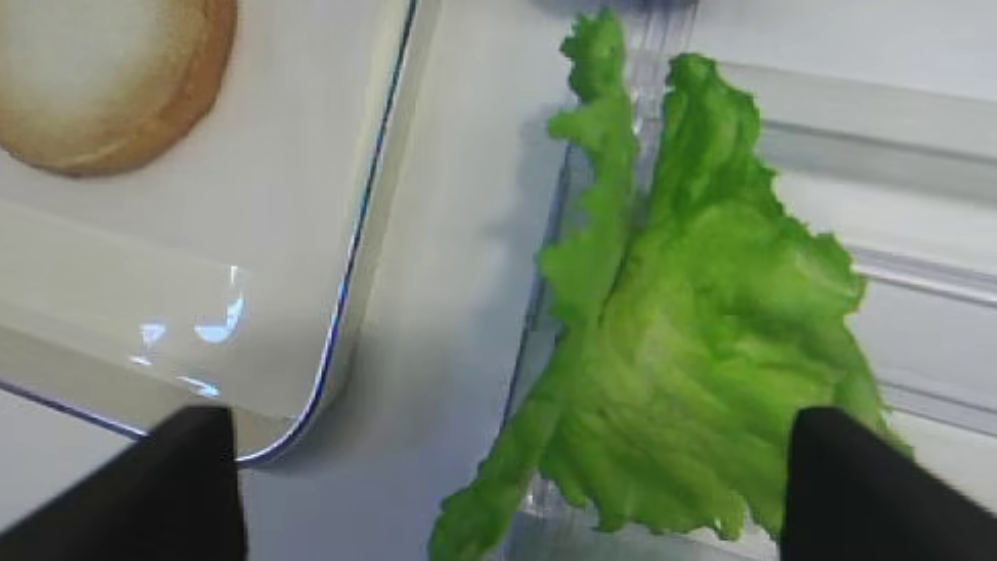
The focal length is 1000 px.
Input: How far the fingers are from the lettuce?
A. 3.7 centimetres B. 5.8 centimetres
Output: B
